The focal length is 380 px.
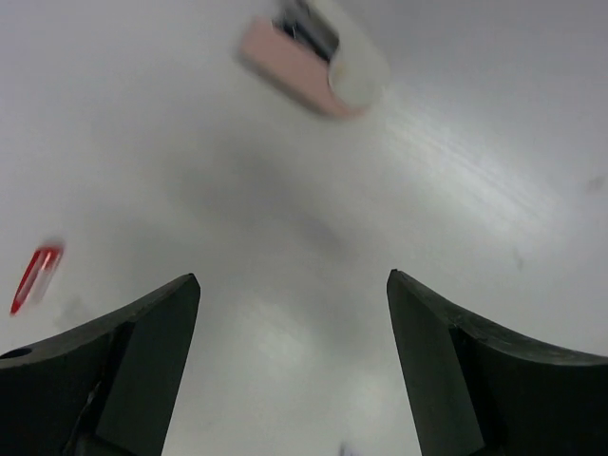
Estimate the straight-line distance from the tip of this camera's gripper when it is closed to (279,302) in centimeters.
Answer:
6.1

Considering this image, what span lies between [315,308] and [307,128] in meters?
0.095

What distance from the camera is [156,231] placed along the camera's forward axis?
203 mm

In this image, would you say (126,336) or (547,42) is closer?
(126,336)

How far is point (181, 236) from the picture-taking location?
0.202 m

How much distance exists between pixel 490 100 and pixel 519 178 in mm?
40

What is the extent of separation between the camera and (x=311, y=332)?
208 mm

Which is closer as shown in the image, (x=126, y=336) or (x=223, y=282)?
(x=126, y=336)

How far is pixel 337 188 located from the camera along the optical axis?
0.191m

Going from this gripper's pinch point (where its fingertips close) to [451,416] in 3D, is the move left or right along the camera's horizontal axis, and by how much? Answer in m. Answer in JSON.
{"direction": "right", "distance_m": 0.039}

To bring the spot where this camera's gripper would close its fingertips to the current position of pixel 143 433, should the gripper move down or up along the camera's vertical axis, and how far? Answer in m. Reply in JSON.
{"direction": "down", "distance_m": 0.035}

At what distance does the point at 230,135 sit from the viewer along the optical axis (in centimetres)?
19.0

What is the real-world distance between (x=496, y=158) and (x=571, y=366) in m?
0.157

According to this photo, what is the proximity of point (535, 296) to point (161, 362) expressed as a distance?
0.601 ft

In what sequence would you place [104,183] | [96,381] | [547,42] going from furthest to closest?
[104,183], [547,42], [96,381]

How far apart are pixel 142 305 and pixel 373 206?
0.401ft

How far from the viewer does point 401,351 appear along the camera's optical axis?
131mm

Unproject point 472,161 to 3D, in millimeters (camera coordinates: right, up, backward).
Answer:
(82, 34, -183)

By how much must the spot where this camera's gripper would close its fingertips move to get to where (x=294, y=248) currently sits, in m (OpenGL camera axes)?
(-0.001, 0.010, -0.050)

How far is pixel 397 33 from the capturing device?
174 mm

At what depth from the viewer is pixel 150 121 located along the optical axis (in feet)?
0.627

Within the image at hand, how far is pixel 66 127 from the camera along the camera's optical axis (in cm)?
19.5

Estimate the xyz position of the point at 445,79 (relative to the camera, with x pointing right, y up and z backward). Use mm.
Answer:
(66, 72, -177)

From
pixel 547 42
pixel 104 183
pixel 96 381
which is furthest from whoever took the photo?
pixel 104 183

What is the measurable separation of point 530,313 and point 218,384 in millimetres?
178

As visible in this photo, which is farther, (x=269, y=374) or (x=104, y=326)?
(x=269, y=374)

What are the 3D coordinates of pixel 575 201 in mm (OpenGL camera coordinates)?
(133, 14, -183)
